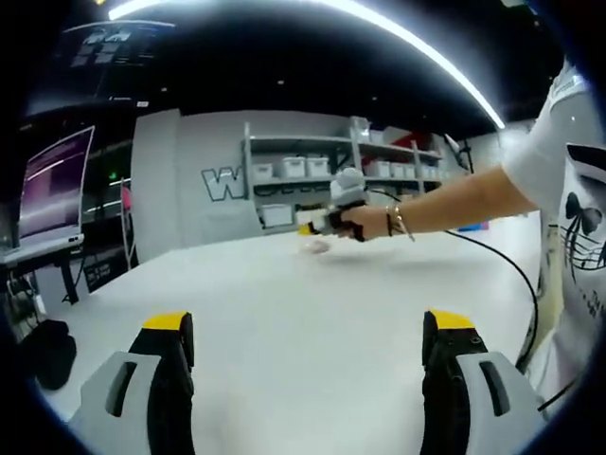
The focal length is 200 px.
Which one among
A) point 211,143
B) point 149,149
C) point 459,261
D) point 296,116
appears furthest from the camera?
point 296,116

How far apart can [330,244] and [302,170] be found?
2.16 meters

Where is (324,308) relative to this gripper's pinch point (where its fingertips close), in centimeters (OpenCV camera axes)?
(2.3, 4.8, 11.0)

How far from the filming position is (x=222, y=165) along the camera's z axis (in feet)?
9.51

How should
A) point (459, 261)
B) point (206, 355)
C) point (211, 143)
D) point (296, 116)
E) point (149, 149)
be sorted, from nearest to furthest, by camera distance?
1. point (206, 355)
2. point (459, 261)
3. point (149, 149)
4. point (211, 143)
5. point (296, 116)

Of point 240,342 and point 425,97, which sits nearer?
point 240,342

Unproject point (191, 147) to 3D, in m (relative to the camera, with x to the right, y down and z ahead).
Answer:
(-1.863, -1.311, 2.643)

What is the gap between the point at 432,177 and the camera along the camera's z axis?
3640 millimetres

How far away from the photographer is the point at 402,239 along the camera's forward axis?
0.59m

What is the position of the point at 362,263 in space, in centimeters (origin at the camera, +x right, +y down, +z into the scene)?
(11.4, 7.3, 40.2)

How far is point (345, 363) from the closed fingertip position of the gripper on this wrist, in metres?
0.06

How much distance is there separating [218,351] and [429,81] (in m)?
4.25

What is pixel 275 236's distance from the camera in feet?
3.83

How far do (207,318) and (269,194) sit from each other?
3.15m

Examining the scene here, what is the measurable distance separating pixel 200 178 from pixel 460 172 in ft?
20.69

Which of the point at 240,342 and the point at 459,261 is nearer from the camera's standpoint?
the point at 240,342

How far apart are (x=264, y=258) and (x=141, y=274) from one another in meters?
0.42

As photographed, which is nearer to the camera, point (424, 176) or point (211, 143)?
point (211, 143)

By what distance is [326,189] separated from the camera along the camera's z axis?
144.80 inches

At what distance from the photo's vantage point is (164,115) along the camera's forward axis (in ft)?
7.11

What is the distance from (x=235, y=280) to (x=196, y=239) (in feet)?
9.11

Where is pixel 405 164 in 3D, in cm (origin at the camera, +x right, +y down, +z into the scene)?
(182.8, -119.9, 327.5)

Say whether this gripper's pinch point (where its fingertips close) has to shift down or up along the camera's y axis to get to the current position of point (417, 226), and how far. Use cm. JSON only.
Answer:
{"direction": "up", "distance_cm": 5.6}

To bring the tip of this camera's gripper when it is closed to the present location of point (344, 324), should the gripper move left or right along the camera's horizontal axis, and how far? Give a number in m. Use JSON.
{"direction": "right", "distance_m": 0.041}

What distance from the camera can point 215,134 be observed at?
9.260ft

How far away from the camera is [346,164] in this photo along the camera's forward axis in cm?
347.9

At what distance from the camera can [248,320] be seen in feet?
0.71
